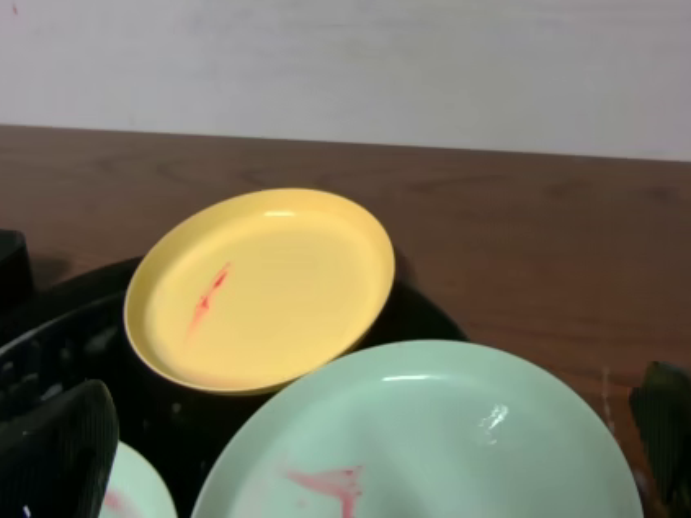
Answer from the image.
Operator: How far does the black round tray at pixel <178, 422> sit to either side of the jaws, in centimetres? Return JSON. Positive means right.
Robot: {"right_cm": -10.3}
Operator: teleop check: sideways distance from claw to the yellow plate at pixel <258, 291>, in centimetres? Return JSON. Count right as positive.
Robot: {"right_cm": -7.3}
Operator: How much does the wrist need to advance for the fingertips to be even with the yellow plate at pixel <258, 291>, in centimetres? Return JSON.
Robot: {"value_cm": 24.4}
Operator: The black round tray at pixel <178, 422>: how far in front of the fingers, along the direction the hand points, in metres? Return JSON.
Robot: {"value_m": 0.149}
